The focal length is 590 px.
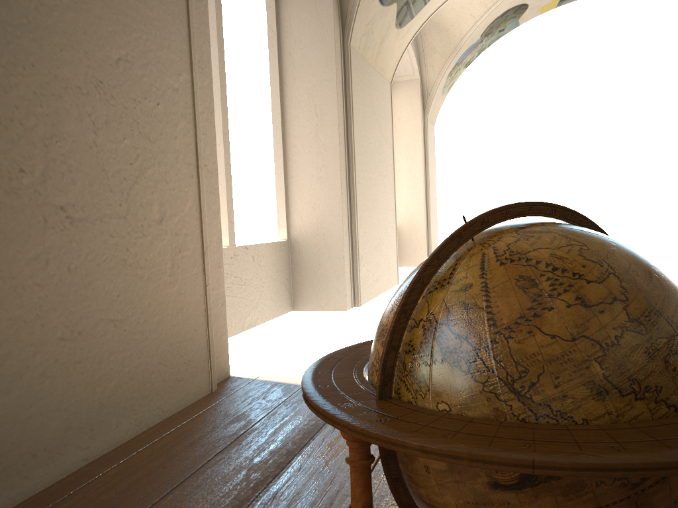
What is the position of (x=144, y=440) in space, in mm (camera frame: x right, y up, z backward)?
(-1302, -1174, -3932)

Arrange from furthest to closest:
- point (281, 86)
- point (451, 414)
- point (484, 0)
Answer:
1. point (484, 0)
2. point (281, 86)
3. point (451, 414)

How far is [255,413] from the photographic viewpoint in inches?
173

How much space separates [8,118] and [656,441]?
3.26 metres

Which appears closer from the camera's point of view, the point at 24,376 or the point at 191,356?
the point at 24,376

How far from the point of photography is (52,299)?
335 centimetres

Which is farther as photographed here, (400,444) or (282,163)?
(282,163)

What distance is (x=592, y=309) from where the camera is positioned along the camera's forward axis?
1.25 m

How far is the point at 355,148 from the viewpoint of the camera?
9.52m

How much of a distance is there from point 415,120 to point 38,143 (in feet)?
46.2

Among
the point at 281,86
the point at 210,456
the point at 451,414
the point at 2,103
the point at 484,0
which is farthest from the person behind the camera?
the point at 484,0

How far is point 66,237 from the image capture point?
3458 millimetres

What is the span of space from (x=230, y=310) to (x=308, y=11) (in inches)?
188

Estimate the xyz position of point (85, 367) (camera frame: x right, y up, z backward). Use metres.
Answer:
(-1.55, -0.62, -3.59)

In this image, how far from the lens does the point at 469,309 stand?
1.33m

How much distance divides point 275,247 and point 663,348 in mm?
7775

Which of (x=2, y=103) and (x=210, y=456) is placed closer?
(x=2, y=103)

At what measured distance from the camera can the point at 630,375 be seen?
1.20 metres

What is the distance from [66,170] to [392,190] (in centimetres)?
912

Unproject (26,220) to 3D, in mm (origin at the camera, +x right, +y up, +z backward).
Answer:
(-1694, 245, -3179)

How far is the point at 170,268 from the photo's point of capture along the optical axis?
4468mm

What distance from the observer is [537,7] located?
53.6 ft

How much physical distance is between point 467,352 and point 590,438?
30 centimetres
